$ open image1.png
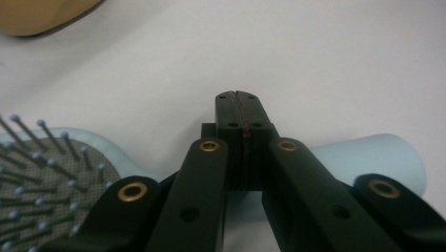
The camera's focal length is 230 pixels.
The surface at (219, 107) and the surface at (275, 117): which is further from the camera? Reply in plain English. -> The surface at (275, 117) is more distant.
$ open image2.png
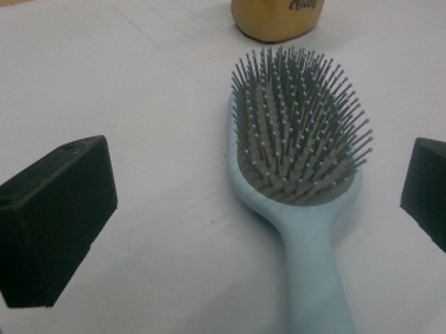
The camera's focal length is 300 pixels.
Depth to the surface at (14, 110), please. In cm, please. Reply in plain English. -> Approximately 21.6 cm.
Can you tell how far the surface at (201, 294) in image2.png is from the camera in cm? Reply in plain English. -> About 13.3 cm.
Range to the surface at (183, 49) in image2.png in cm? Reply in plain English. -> Estimated at 26.4 cm.
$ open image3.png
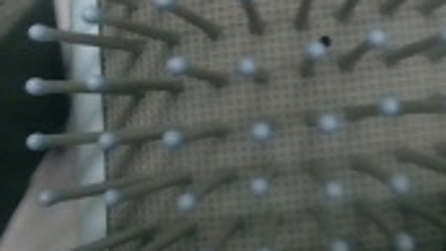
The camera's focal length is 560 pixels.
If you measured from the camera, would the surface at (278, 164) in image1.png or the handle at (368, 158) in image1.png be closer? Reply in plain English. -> That would be the surface at (278, 164) in image1.png.
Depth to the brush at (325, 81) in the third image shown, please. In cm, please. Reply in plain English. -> The depth is 8.1 cm.
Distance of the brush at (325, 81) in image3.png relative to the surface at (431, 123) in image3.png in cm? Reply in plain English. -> approx 1.7 cm
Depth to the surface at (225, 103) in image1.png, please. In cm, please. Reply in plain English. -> 10.1 cm from the camera.
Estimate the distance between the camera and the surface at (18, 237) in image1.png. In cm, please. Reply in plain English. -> I'd estimate 8.1 cm.
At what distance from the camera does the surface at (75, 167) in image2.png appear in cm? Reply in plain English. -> I'd estimate 7.5 cm.
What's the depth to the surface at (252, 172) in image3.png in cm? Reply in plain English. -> Its depth is about 8.3 cm.
